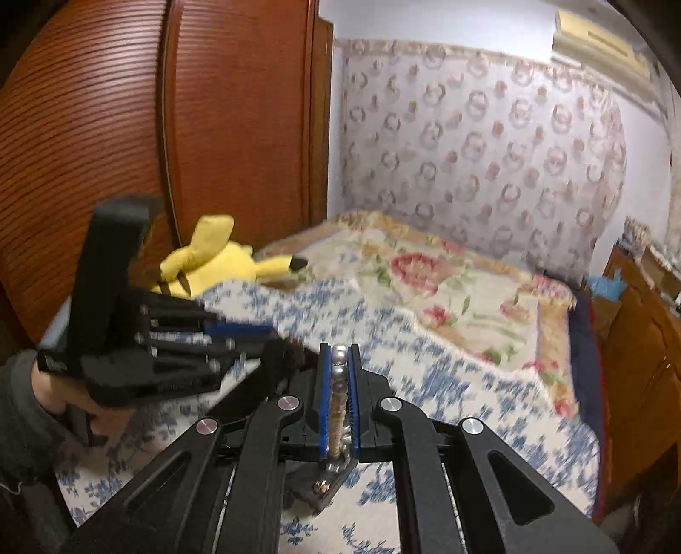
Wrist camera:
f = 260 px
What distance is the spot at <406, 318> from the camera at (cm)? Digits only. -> 75.8
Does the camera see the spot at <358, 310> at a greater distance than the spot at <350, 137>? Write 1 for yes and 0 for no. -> 0
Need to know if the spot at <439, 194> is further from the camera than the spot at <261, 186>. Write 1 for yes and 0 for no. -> 1
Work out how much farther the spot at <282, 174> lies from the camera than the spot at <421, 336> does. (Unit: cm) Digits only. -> 40.6
